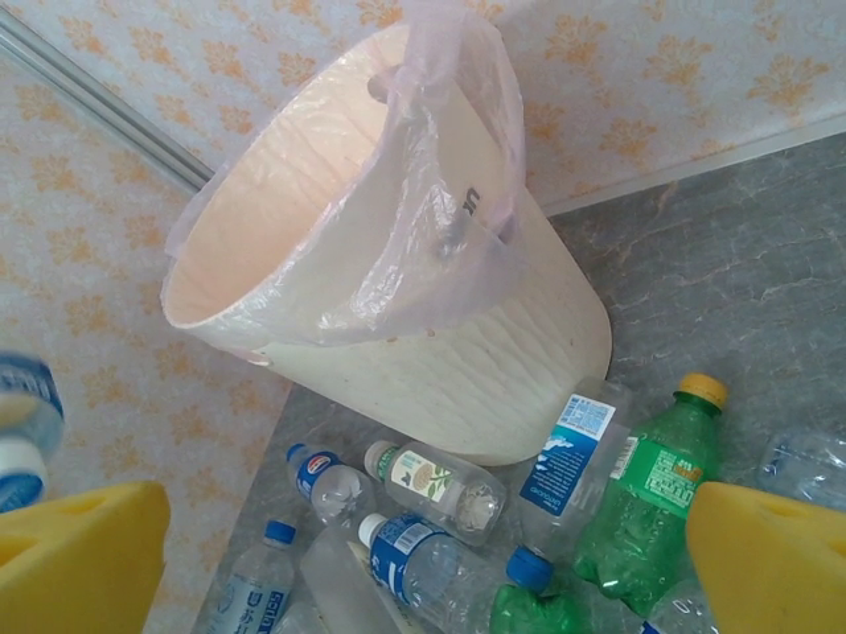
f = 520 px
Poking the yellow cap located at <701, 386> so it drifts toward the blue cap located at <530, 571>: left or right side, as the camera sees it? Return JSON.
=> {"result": "right"}
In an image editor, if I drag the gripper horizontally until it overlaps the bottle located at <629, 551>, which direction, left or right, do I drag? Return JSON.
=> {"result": "right"}
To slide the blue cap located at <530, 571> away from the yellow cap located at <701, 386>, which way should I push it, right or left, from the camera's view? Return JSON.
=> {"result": "left"}
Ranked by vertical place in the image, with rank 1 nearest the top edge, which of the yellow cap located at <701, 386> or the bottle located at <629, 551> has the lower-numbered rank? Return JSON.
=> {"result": "the yellow cap"}
